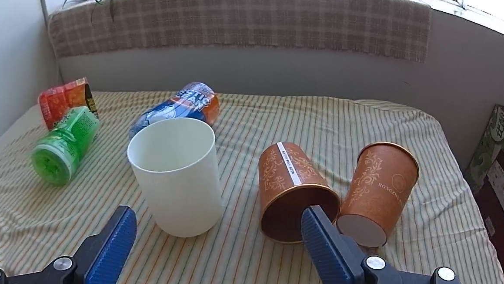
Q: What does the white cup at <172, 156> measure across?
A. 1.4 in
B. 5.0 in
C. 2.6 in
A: C
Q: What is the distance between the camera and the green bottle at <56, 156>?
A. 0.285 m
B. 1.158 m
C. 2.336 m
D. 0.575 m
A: A
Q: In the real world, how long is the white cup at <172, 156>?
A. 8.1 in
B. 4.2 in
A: B
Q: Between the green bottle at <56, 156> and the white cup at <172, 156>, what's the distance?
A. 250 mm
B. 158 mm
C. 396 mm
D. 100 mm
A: B
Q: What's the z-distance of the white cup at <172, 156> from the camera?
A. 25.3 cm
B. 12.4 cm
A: A
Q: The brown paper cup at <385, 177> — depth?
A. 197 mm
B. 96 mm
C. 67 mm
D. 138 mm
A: A
